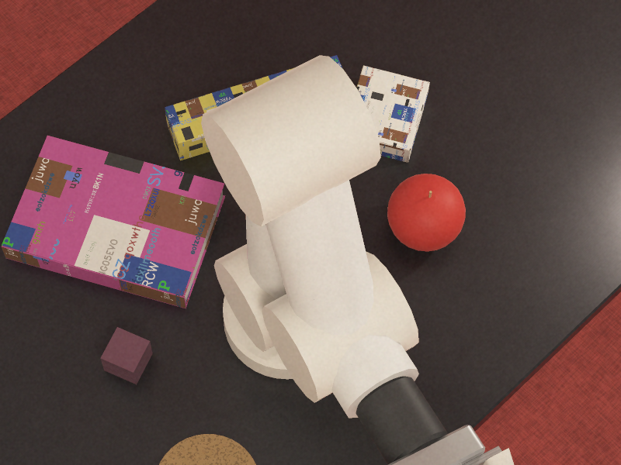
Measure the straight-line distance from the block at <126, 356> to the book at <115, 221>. 0.14 m
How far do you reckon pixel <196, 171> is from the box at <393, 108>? 0.21 m
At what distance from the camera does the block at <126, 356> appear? 1.40 m
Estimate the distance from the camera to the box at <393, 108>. 1.52 m
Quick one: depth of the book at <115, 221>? 1.46 m
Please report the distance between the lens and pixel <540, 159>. 1.53 m
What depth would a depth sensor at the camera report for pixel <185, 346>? 1.44 m
